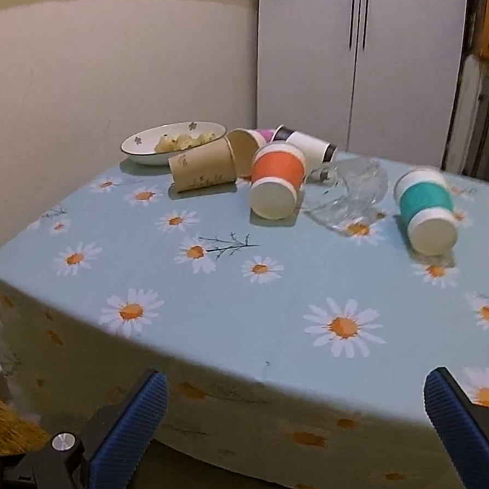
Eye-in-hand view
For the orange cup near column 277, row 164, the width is 5.9 cm.
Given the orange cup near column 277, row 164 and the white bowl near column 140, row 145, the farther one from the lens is the white bowl.
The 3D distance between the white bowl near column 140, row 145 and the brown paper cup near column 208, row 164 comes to 27.4 cm.
